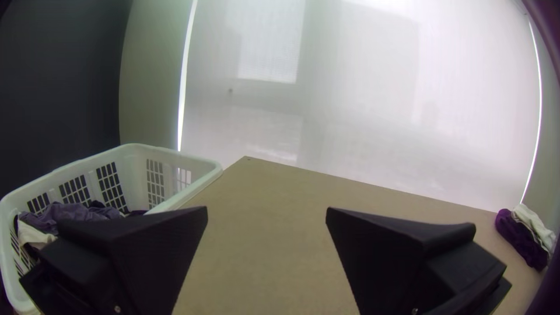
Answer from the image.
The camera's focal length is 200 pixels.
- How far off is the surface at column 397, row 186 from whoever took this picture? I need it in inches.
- Approximately 24.0 inches
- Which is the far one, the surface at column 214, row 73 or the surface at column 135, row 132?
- The surface at column 135, row 132
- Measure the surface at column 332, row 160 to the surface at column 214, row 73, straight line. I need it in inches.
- Approximately 21.2 inches
